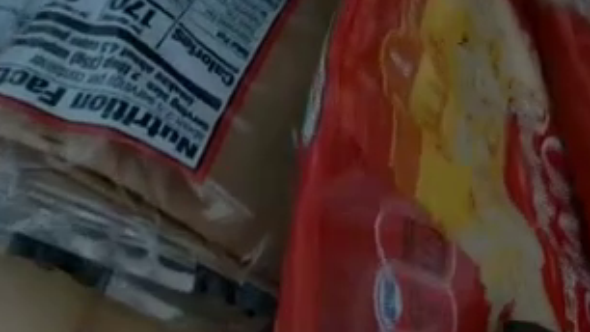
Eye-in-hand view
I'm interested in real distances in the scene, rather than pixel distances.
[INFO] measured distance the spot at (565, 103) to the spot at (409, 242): 9.1 cm.
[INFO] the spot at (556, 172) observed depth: 15.0 cm.
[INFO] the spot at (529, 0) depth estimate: 18.8 cm.
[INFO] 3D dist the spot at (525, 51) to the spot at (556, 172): 3.9 cm.
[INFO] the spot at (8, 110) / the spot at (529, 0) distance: 14.7 cm.
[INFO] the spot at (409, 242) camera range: 9.7 cm.
